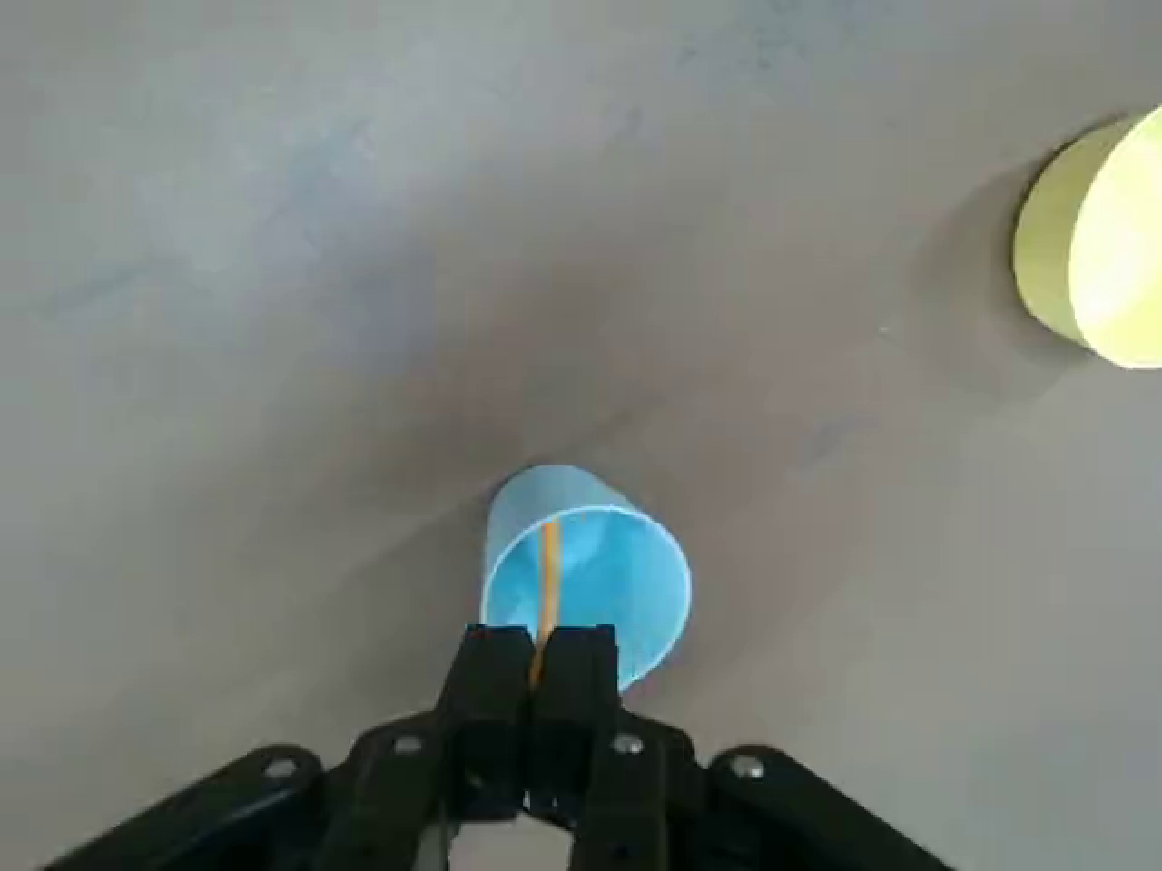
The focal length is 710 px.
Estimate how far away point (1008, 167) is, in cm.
32.6
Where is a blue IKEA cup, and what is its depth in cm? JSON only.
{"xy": [623, 563], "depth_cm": 31.0}
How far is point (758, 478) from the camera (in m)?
0.345
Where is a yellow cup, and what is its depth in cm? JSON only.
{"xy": [1108, 258], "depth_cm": 35.2}
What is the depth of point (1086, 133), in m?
0.330
